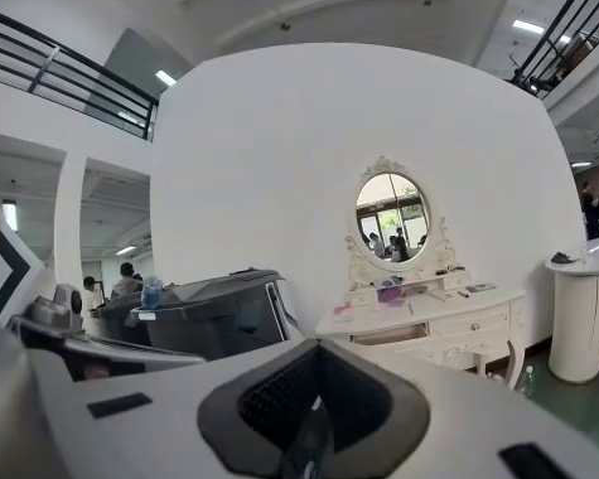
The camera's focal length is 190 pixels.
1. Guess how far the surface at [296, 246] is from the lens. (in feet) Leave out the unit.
4.1
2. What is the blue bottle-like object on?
It is on top of a dark grey, bulky object on the left.
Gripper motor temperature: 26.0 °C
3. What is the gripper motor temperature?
The gripper motor temperature is 26.0 °C.
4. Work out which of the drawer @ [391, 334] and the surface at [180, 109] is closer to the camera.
drawer @ [391, 334]
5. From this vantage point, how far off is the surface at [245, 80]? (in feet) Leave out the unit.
4.8
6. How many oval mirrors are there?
One
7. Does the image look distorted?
Yes, straight edges look curved, as with a very wide-angle lens.
